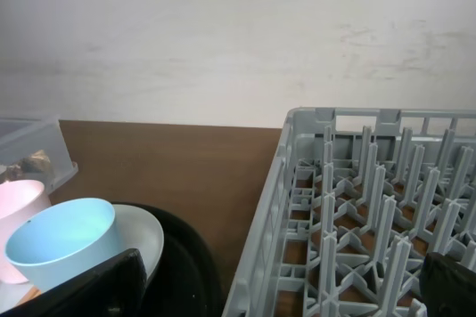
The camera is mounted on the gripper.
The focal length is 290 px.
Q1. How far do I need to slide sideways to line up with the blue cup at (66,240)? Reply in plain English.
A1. The lateral move that lines the hand up with the blue cup at (66,240) is 20.2 cm to the left.

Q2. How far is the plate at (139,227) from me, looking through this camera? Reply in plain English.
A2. The plate at (139,227) has a depth from the camera of 35.3 cm.

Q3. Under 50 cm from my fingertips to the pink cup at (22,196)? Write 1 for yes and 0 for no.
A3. 1

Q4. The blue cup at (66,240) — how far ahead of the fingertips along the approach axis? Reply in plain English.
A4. The remaining forward travel before the fingers are even with the blue cup at (66,240) is 13.9 cm.

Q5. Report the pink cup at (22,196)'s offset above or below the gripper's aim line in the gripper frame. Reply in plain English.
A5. In the gripper frame, the vertical correction needed to align with the pink cup at (22,196) is 8.2 cm down.

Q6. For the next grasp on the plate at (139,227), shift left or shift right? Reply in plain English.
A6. To bring the tool in line with the plate at (139,227), nudge it left.

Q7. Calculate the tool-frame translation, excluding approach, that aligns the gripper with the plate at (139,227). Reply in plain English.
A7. To center the plate at (139,227) on the tool axis, the gripper moves 17.5 cm to the left and 15.2 cm down.

